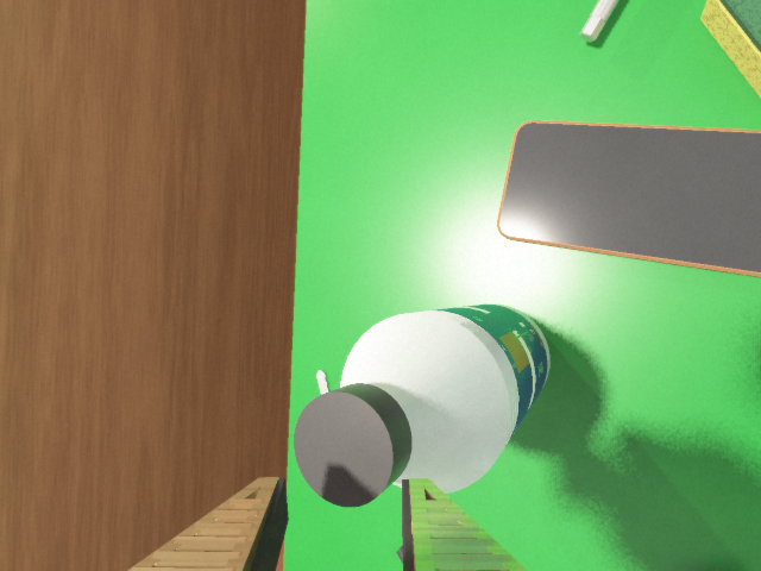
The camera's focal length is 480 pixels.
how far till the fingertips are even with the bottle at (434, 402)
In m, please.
0.037 m from the fingertips.
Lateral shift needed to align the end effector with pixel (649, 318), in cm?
Best guess: 15.3 cm to the right.
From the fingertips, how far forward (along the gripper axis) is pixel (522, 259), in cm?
Still 19.1 cm.
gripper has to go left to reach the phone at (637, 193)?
nope
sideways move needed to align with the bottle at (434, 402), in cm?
2.4 cm to the right or so.
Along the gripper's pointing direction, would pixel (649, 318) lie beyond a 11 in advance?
nope
